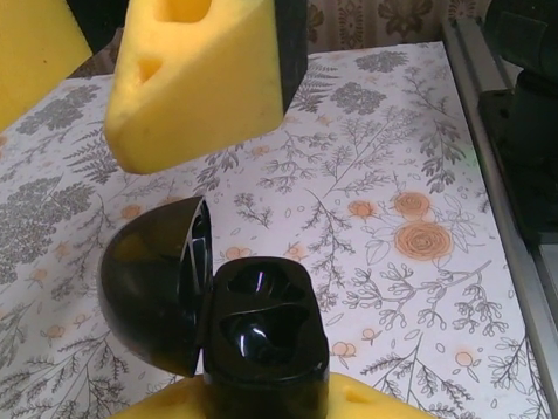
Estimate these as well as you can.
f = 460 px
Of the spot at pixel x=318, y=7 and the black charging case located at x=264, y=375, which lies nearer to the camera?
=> black charging case located at x=264, y=375
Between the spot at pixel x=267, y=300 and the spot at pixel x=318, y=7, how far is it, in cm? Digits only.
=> 62.0
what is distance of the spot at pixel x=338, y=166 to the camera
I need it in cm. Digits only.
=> 41.2
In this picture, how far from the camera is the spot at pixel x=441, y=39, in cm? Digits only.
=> 63.5
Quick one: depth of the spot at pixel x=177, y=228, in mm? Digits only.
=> 79
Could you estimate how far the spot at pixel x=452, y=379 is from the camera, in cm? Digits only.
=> 25.0
